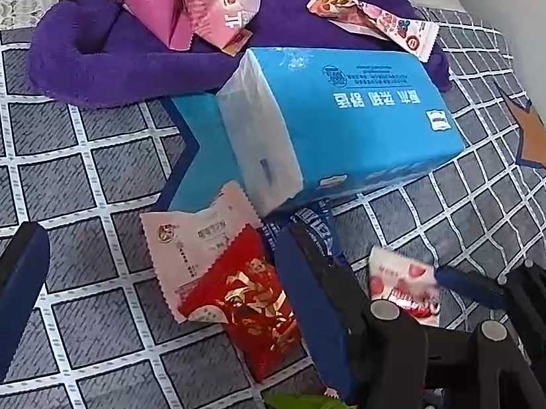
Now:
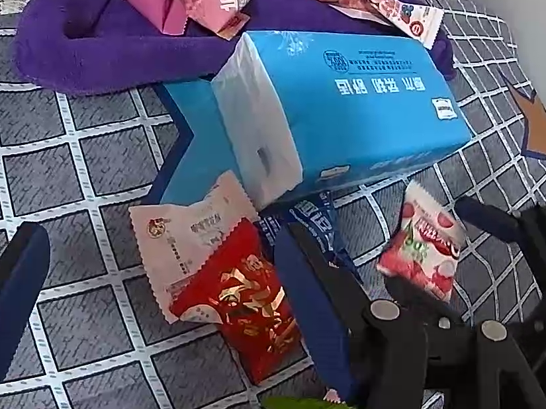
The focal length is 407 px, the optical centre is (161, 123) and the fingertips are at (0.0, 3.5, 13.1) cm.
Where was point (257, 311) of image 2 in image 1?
[261, 312]
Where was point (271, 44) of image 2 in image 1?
[273, 60]
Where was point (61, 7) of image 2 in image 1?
[73, 23]
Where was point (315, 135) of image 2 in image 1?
[314, 146]
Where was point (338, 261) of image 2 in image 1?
[336, 265]
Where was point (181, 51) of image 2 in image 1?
[188, 66]
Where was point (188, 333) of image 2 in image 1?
[195, 333]
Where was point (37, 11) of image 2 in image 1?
[50, 27]
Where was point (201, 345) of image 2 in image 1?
[208, 344]
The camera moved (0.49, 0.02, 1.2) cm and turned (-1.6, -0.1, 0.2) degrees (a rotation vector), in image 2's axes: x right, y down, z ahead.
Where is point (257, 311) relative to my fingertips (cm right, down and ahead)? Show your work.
Match in image 1: (261, 312)
Lens distortion: too large to triangulate
Depth ~ 16.0 cm
Right of the camera ~ 4.2 cm
Down from the camera ~ 8.1 cm
Offset = (right, down, depth) - fingertips = (4.2, 8.1, 16.0) - (0.0, 3.5, 13.1) = (4.2, 4.6, 2.9) cm
If I closed now, would that point be between the fingertips? no
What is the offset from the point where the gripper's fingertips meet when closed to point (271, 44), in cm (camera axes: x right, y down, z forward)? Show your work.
Match in image 1: (273, 60)
Lens distortion: small
With the camera's turn undone = (273, 60) rotated by (1.6, 0.1, -0.2) degrees = (274, 48)
Shift in y = 48 - 44 = 4 px, too small to triangulate
Depth ~ 20.5 cm
Right of the camera ~ 5.7 cm
Down from the camera ~ -4.1 cm
Offset = (right, down, depth) - fingertips = (5.7, -4.1, 20.5) - (0.0, 3.5, 13.1) = (5.7, -7.6, 7.4) cm
If I closed now, would that point be between the fingertips? no
